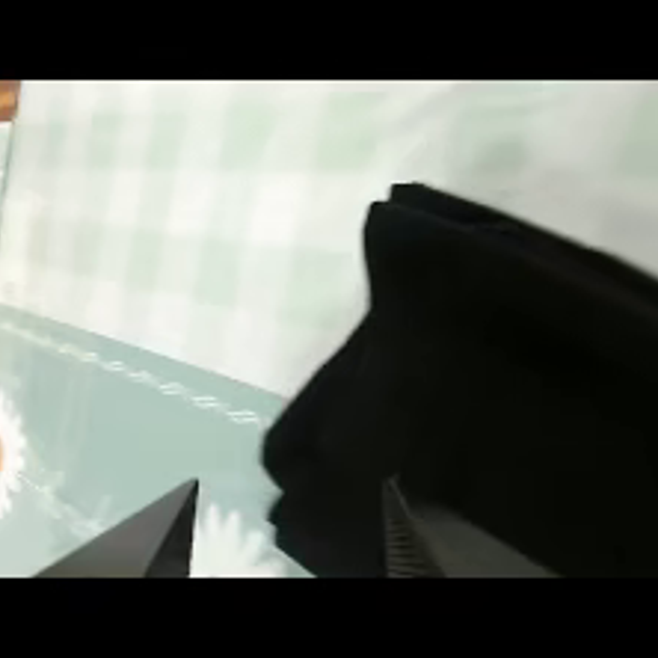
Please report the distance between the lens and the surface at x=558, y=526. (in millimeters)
Around 263 millimeters
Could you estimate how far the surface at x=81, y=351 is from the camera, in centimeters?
Around 51.8 centimeters
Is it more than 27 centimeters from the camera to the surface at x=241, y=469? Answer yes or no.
Yes
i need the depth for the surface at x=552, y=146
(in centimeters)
Around 28.0 centimeters
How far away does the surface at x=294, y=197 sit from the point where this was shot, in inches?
Around 14.7 inches
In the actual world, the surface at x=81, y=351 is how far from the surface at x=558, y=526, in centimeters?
Around 38.3 centimeters
